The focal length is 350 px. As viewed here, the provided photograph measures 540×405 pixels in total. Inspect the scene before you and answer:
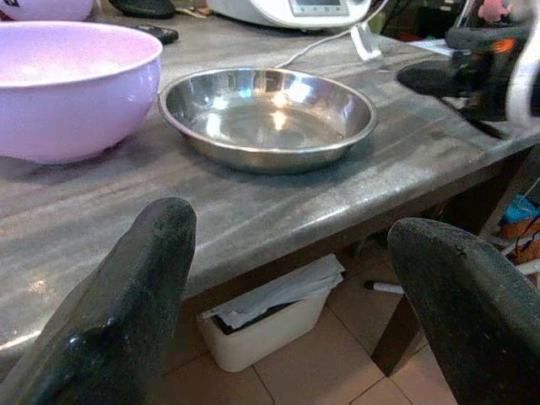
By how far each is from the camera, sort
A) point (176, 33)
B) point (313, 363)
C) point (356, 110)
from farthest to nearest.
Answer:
point (313, 363)
point (176, 33)
point (356, 110)

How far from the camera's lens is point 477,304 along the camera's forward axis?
0.065 metres

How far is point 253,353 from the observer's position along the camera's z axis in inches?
32.59

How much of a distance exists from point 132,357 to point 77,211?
15.7cm

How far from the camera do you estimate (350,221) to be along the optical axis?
21.9 cm

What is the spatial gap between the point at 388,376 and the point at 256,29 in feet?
2.794

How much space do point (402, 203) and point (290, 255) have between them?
0.099 m

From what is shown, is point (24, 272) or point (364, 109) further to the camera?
point (364, 109)

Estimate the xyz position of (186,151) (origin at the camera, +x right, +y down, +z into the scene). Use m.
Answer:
(-0.063, -0.037, 0.248)

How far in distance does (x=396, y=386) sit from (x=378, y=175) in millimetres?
797

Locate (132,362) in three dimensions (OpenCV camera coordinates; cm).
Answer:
(-2.6, 2.9, 6.2)

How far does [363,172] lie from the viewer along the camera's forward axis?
246mm

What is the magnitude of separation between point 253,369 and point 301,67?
28.78 inches

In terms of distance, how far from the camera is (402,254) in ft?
0.314

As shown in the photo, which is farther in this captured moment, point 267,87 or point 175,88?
point 267,87

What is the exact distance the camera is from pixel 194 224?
0.335 ft

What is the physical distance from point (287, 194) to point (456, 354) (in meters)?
0.153

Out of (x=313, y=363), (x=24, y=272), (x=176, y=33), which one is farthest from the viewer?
(x=313, y=363)

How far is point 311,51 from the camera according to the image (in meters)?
0.510

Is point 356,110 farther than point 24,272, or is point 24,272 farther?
point 356,110

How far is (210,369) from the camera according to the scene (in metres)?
0.848

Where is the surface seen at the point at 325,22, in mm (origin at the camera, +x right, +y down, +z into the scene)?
(89, -310, 585)

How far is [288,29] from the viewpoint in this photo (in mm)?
620
